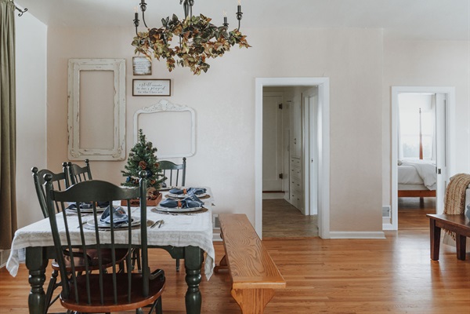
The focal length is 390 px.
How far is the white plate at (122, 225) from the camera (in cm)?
201.4
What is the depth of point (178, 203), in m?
2.496
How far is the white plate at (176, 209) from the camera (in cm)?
242.2
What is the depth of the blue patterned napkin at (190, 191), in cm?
331.2
